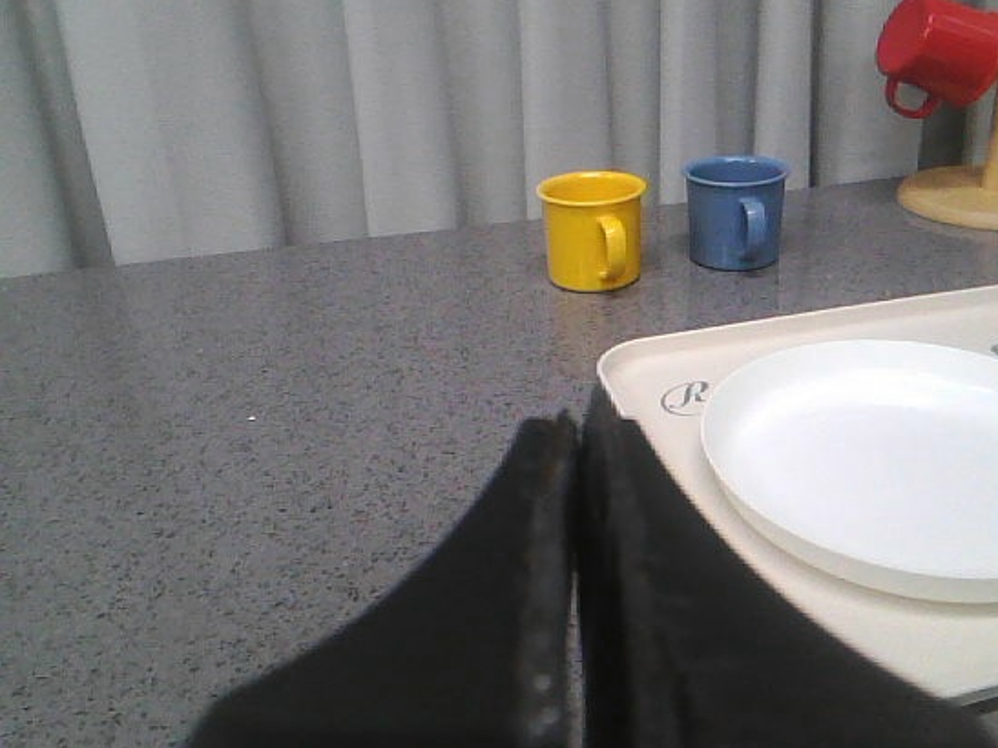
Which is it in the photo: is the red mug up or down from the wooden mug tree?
up
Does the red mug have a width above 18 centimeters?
Nope.
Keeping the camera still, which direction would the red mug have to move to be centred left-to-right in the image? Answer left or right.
left
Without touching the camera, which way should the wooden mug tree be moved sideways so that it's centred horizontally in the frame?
left
